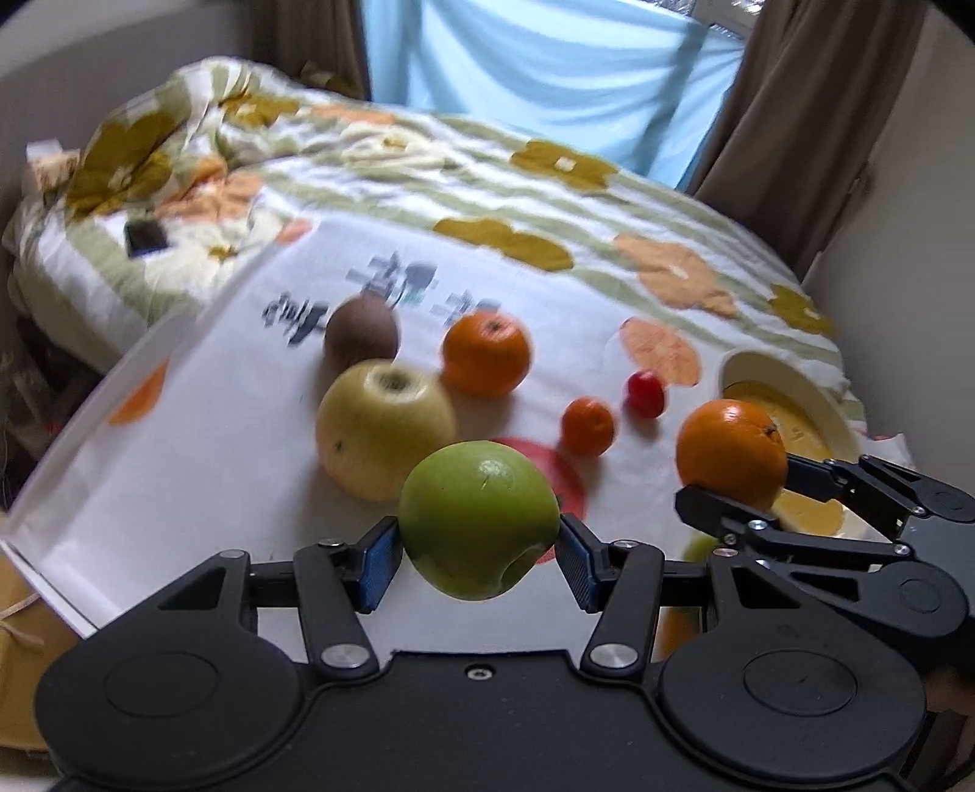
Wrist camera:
> left or right: which way does the white cloth near (202, 439) go to reach the green apple near (479, 527)?
right
> For the dark phone to reach the green apple near (479, 527), which depth direction relative to the camera is needed: farther or closer?
closer
> In this image, would the yellow apple near (384, 427) be right or left of the white cloth near (202, 439)?
right
> From the cherry tomato near (645, 395), which vertical direction in the image leads to the green apple near (479, 527)? Say up or down.
down
> Imagine someone sliding the cherry tomato near (645, 395) over to the kiwi. Right or left, in the image?
left
> In camera depth, does carrying the kiwi to the dark phone take it farther from the lens or closer to the lens?
farther
> Determine whether the kiwi is down or up from the green apple near (479, 527) in the image.
up
